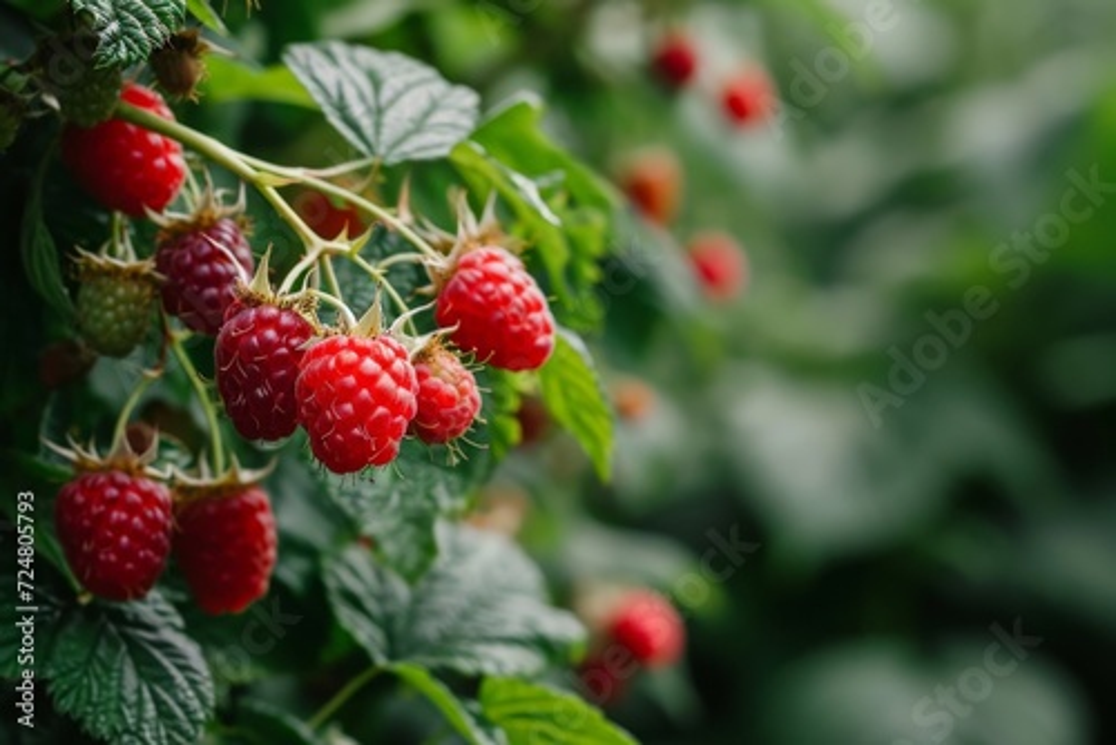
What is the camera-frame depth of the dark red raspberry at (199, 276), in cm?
60.6
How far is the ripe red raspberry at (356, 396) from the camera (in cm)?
56.9
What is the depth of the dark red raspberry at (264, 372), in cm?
57.9
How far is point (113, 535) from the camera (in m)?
0.615
